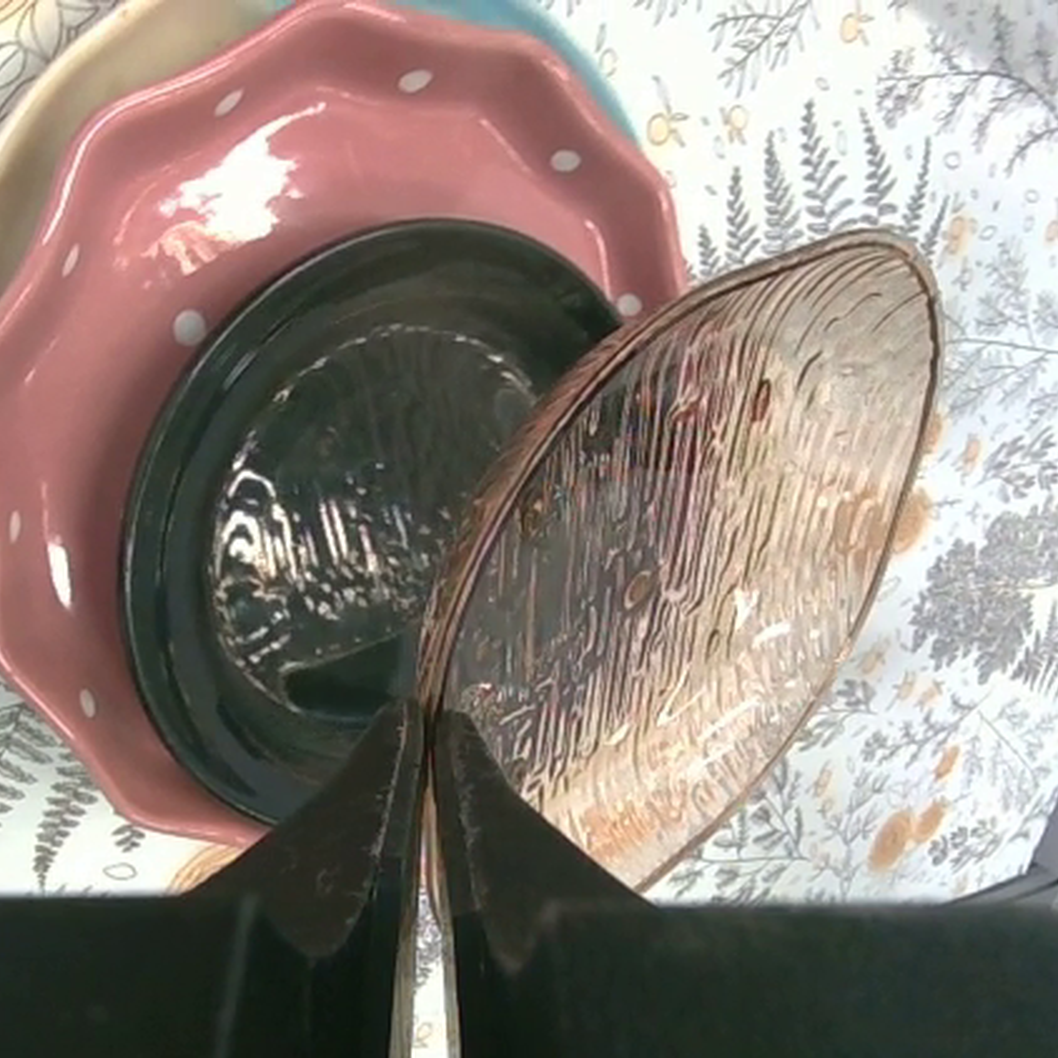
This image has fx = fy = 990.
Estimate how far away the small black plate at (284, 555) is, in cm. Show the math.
Real size ≈ 12.6 cm
Edges: (166, 738), (473, 226)
Size in the image = √((473 − 166)² + (738 − 226)²) = 597 px
Distance from the camera = focal length × real size ÷ size in the image = 990 × 12.6 ÷ 597 = 20.9 cm
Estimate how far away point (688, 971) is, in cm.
3.3
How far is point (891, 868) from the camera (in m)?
0.556
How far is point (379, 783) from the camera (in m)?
0.110
